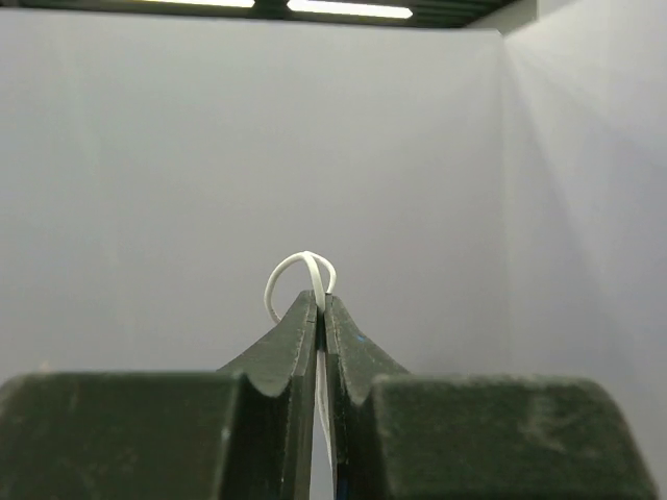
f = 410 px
lens-to-point at column 530, row 344 distance	93.2 centimeters
proximity winner the point at column 176, row 43 vs the point at column 602, row 215	The point at column 176, row 43
3D dist the point at column 385, row 56 to the point at column 176, row 43	35.9 centimeters
lens-to-point at column 385, row 56 distance	73.3 centimeters
sensor-to-point at column 173, row 124 distance	58.6 centimeters
distance from camera to the point at column 79, row 153	53.8 centimeters
Euclidean distance the point at column 173, row 124 to the point at column 79, row 153	12.9 centimeters
